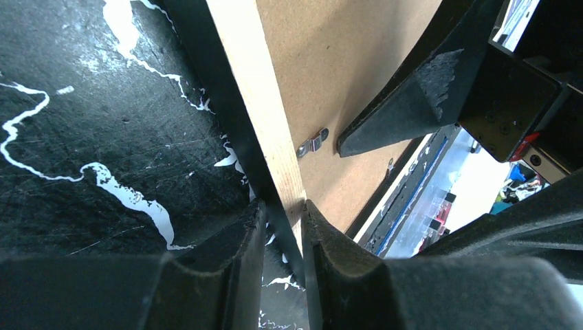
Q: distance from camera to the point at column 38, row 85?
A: 6.7 cm
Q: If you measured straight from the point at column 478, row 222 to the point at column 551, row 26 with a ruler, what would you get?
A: 9.9 cm
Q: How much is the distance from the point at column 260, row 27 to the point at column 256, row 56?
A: 0.8 cm
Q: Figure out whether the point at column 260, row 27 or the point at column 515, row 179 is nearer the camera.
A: The point at column 260, row 27
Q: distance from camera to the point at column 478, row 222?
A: 10.6 cm
